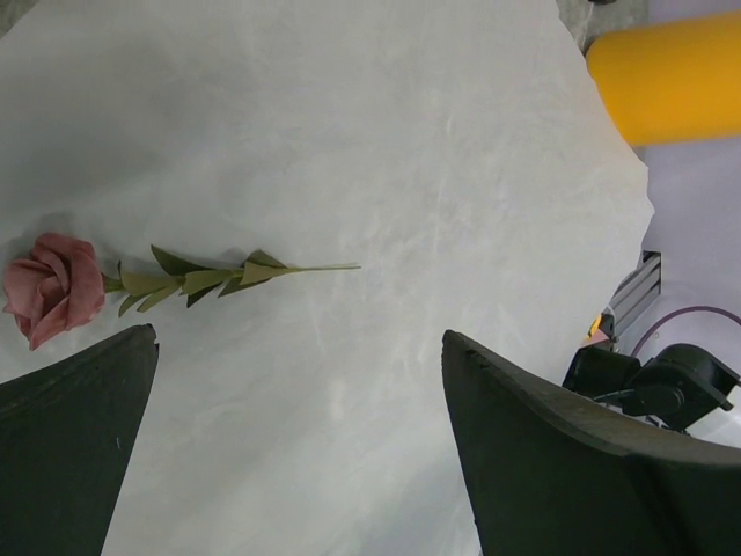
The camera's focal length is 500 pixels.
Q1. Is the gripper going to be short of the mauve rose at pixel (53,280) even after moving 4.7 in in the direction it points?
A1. no

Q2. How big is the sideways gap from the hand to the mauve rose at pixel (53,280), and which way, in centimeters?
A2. Around 10.7 cm to the left.

